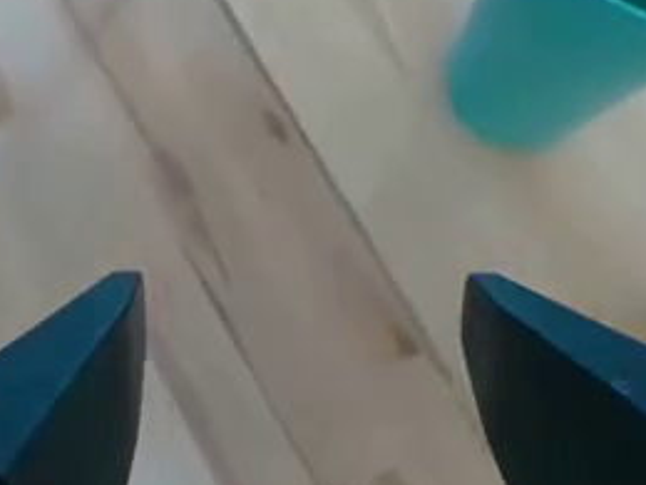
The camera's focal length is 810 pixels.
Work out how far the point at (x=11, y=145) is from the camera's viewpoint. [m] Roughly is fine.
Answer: 0.46 metres.
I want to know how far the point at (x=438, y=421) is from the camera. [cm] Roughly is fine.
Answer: 46 centimetres or so.
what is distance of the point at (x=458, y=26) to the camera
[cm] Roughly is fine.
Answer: It's roughly 35 centimetres from the lens.
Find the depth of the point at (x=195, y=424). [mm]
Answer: It's roughly 444 millimetres from the lens.
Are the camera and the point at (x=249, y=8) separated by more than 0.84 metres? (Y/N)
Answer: N
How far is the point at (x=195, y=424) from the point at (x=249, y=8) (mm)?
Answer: Approximately 227 millimetres.
